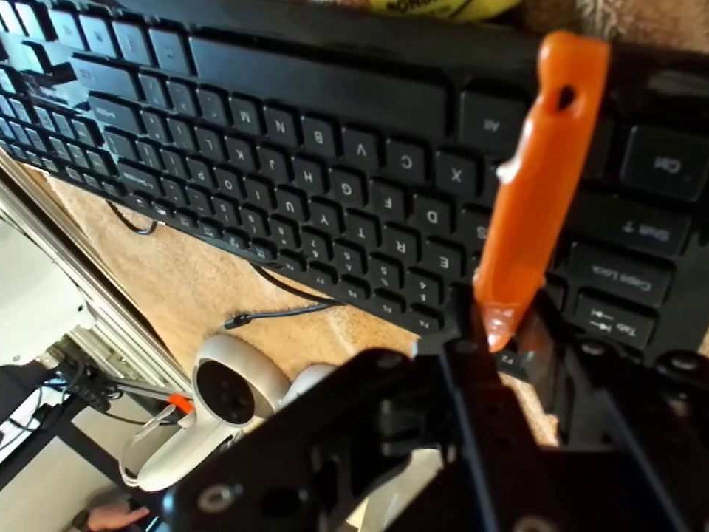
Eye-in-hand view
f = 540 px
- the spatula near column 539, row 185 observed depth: 4.8 inches
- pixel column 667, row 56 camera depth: 4.7 inches
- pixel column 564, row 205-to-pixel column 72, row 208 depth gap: 13.4 inches
